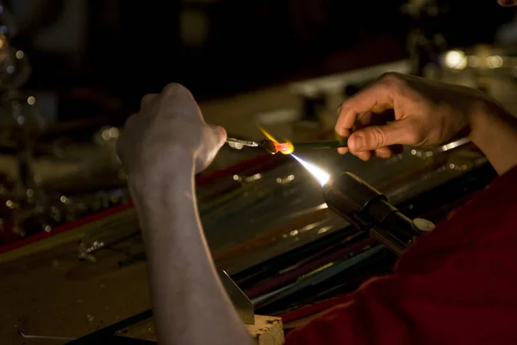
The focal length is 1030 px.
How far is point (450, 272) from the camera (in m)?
0.756
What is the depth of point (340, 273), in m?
1.036
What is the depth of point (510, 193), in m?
0.783
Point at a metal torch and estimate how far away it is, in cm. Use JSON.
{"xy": [371, 211], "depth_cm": 95.6}
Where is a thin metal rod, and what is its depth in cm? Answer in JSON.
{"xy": [42, 336], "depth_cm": 94.3}
